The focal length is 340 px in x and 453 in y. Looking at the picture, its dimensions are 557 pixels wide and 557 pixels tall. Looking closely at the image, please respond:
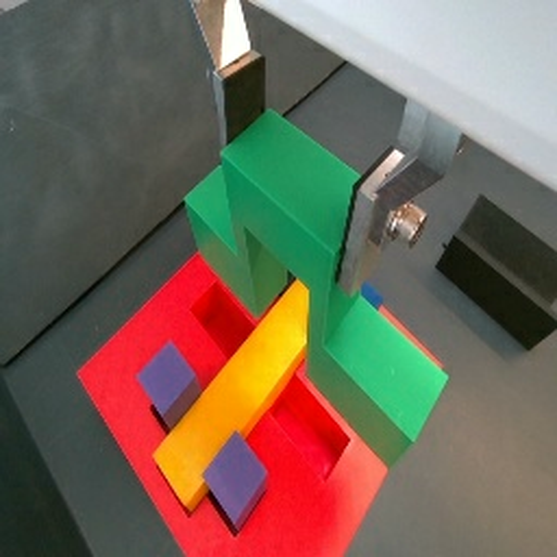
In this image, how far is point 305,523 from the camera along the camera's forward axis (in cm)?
25.1

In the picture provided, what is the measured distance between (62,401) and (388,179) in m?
0.352

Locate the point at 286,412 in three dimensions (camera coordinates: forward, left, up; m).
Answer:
(0.332, -0.014, -0.096)

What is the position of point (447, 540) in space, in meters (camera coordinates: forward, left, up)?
(0.296, -0.154, -0.171)

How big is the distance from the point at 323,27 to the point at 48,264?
374mm

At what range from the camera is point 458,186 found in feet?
1.552

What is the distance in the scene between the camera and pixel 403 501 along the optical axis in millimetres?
307

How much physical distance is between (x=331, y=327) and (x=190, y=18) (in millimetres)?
380

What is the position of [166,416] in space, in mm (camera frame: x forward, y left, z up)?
(231, 72, -69)

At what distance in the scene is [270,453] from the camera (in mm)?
270

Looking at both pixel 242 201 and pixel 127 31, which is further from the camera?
pixel 127 31

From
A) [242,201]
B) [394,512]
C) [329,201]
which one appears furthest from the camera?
[394,512]

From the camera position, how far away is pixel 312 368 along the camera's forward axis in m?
0.207

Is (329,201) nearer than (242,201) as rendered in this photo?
Yes

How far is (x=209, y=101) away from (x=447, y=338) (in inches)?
14.18

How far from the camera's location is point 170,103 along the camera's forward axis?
0.413m

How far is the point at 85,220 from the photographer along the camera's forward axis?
0.371 metres

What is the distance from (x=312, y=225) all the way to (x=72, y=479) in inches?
11.84

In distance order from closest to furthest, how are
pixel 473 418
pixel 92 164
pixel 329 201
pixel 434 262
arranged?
pixel 329 201 < pixel 473 418 < pixel 92 164 < pixel 434 262

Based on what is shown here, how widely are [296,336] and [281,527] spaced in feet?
0.355

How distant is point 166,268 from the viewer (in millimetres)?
399

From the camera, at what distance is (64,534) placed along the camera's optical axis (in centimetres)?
27.3

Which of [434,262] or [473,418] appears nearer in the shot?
[473,418]
